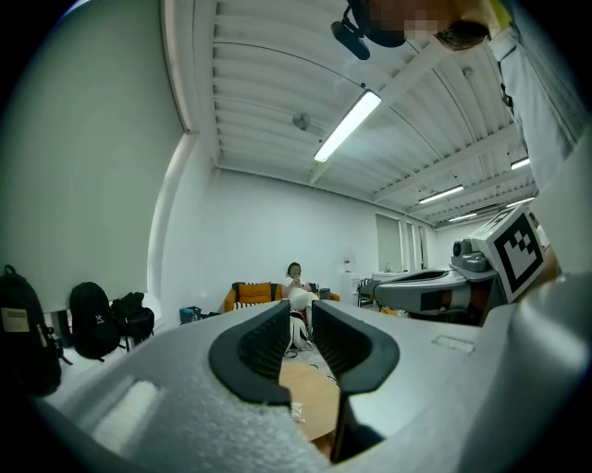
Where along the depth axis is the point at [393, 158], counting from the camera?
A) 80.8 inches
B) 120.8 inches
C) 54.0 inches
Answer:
A
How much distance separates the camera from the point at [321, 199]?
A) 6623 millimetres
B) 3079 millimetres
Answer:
B
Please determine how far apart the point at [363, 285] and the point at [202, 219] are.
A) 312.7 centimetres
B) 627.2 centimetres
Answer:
A
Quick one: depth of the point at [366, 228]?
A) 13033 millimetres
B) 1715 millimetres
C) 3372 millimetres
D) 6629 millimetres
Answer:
C
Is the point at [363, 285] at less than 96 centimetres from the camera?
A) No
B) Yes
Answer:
A
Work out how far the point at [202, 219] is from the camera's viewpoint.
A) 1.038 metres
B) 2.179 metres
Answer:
B
